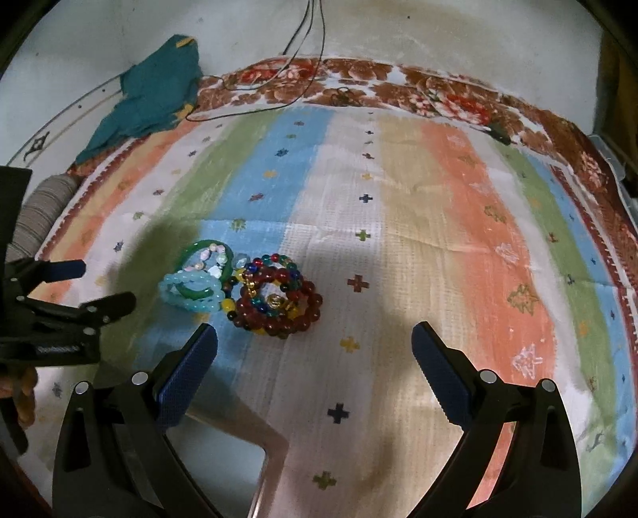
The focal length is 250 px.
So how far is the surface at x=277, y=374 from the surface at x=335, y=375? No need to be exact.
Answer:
5 cm
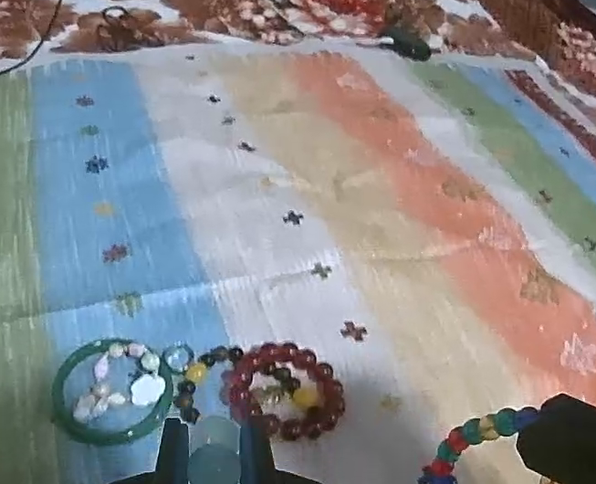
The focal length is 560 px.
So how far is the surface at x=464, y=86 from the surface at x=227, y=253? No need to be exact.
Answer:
52 cm
